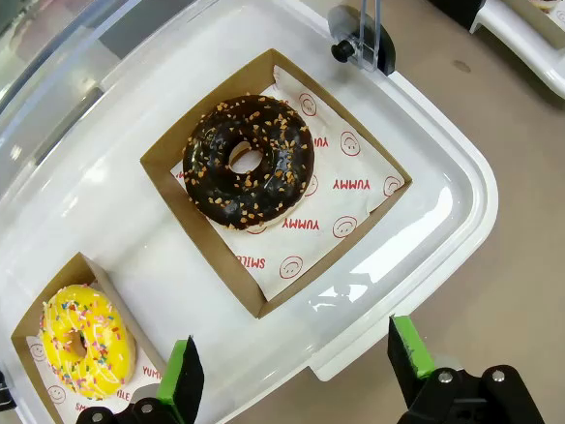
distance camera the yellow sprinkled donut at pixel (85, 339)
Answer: 0.22 m
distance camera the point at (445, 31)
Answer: 0.26 m
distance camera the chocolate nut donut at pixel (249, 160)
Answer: 0.24 m
